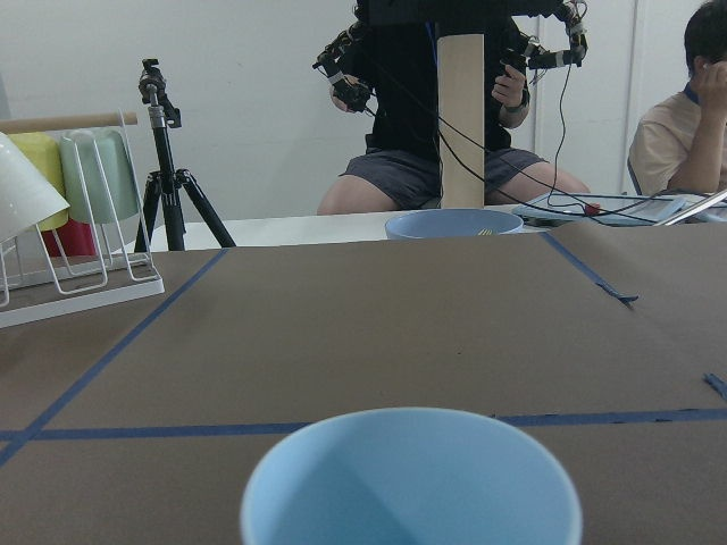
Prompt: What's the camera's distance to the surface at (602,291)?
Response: Its depth is about 45.8 cm.

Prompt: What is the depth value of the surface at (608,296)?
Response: Depth: 44.6 cm.

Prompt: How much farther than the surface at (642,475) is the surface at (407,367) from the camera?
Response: About 11.0 cm.

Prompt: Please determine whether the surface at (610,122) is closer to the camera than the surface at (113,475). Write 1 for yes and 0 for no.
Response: 0

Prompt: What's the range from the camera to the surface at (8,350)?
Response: 42.0 cm, roughly.

